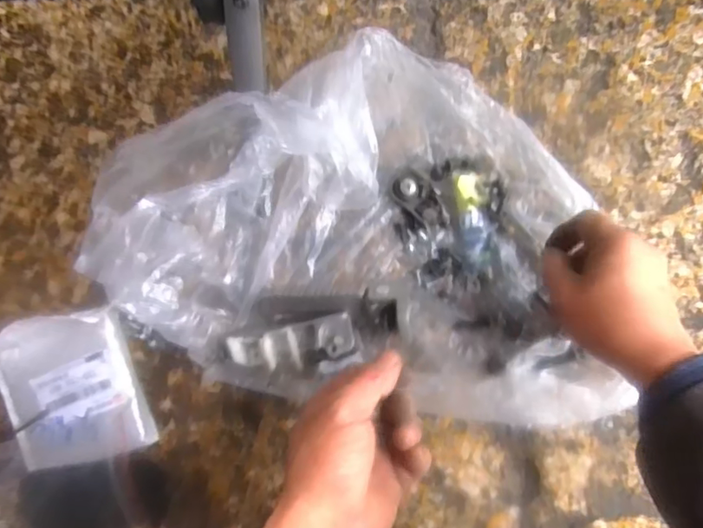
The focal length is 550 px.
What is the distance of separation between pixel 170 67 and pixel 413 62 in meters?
0.258

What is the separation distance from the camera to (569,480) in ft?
1.475

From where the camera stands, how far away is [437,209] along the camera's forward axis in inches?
18.77

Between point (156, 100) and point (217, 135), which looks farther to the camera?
point (156, 100)

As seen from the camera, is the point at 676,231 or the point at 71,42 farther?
the point at 71,42

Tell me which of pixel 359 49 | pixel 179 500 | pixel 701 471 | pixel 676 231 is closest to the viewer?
pixel 701 471

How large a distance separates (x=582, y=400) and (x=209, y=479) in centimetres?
32.5

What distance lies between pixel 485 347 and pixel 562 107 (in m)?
0.216

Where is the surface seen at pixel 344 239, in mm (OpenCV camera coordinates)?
(-6, -22, 491)

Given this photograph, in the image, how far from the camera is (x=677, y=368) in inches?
11.80

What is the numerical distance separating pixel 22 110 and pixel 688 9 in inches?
24.58

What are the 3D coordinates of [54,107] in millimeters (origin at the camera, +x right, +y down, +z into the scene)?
(-291, -154, 551)

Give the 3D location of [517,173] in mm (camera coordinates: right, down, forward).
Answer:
(140, -76, 458)

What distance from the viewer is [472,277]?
468 millimetres

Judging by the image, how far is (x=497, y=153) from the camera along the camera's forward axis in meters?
0.457

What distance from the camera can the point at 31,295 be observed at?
1.773ft

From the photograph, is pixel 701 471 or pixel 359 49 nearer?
pixel 701 471

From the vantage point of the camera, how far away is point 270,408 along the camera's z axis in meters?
0.496

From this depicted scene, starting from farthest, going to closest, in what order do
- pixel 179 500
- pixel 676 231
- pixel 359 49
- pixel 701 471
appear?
1. pixel 179 500
2. pixel 676 231
3. pixel 359 49
4. pixel 701 471

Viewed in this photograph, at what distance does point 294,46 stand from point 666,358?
40.1 centimetres

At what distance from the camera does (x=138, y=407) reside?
0.508 m

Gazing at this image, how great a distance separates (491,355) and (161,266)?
285 millimetres

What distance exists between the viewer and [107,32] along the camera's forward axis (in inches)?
21.50
